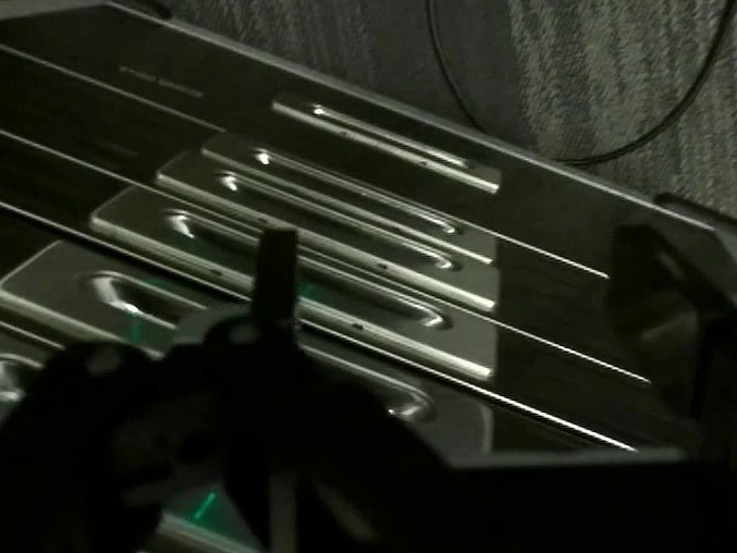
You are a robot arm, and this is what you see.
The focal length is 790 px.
**Question:** please estimate depth for the point at (330, 33)
Roughly is fine.
**Answer:** 994mm

**Question:** What depth would a depth sensor at the camera report for the point at (401, 17)? Roughly is fine.
**Answer:** 972mm

**Question:** Using depth, how far is the point at (294, 50) from the point at (392, 24)? Roughly is fine.
**Answer:** 132mm

**Question:** Need depth of the point at (451, 91) from the camera. Roughly is fine.
**Answer:** 995mm

**Question:** What's the range from the camera to the point at (606, 137)? Roughly is fine.
**Answer:** 984mm

**Question:** Need depth of the point at (659, 47) from the camera. Roughly is fine.
**Answer:** 933mm

**Question:** how far apart the point at (451, 91) and the point at (330, 33)
Roughly is fine.
**Answer:** 171mm

**Question:** Next, the distance between the point at (401, 17) and the point at (606, 137). Roughly is fine.
**Answer:** 295mm

